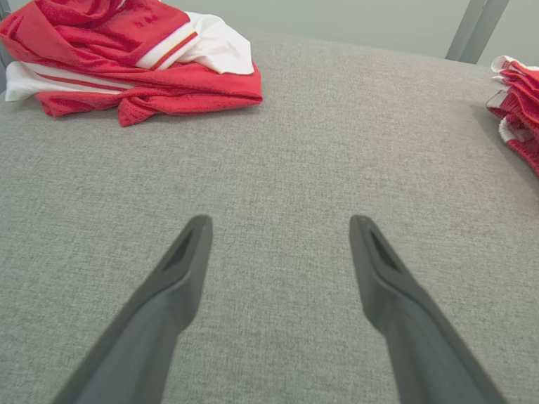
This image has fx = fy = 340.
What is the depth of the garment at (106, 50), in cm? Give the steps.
Real size ≈ 19.4 cm
Opposite edges: (8, 66), (232, 30)
Apparent size = √((232 - 8)² + (66 - 30)²) = 227 px
Distance from the camera = focal length × real size / apparent size = 340 × 19.4 / 227 = 29.1 cm
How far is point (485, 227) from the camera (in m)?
0.228
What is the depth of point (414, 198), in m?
0.239
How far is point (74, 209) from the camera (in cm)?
21.3
